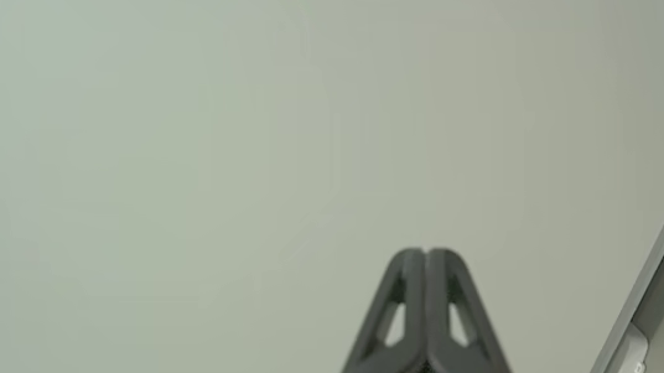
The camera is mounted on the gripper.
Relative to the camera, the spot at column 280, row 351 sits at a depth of 0.879 m.
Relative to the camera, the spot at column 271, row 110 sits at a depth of 0.721 m.
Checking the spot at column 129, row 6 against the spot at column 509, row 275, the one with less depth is the spot at column 129, row 6.
